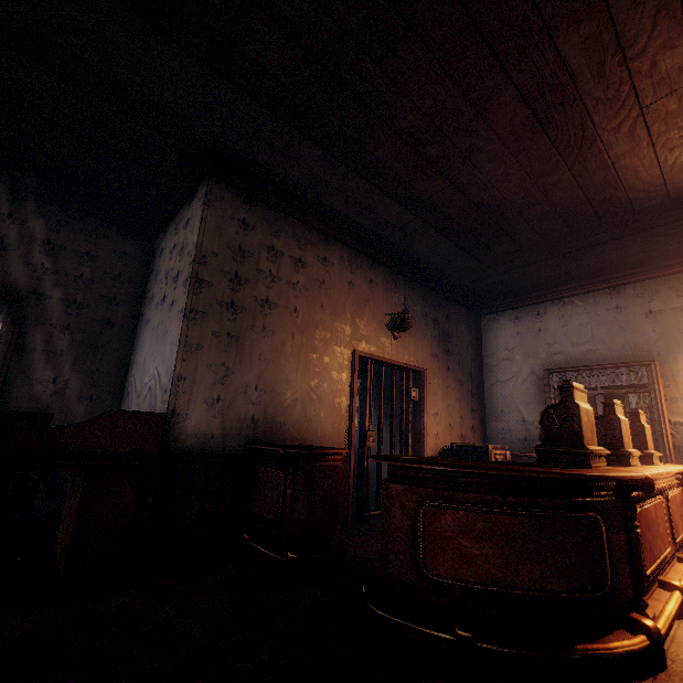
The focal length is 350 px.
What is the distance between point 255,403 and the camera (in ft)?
12.4

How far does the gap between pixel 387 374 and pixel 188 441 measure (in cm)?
561

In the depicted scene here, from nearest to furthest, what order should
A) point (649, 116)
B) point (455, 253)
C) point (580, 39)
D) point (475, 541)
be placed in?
point (475, 541) < point (580, 39) < point (649, 116) < point (455, 253)

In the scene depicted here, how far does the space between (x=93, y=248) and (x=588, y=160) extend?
5949mm

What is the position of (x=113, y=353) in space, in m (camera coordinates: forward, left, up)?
(4.67, 3.01, -0.16)

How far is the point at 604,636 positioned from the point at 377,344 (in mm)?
3777

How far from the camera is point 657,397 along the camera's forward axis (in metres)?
5.14

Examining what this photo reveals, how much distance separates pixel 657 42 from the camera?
2.52m

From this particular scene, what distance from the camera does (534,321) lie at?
266 inches

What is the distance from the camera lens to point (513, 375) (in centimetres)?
683

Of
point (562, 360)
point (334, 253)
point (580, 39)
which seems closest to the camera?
point (580, 39)

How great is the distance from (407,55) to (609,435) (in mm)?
3688

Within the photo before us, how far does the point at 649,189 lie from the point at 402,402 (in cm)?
396

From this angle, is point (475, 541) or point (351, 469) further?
point (351, 469)

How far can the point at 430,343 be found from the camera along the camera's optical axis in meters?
6.17

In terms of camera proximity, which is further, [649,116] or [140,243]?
[140,243]

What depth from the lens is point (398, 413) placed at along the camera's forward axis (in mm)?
8326

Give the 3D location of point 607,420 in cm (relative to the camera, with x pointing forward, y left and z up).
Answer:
(329, -249, -74)

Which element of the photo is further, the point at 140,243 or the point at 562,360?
the point at 562,360

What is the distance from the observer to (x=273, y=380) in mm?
3956

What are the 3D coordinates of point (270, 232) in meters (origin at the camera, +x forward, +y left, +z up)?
(4.25, 0.85, 1.31)

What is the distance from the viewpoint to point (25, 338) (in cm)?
411

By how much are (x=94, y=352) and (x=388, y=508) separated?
4233mm
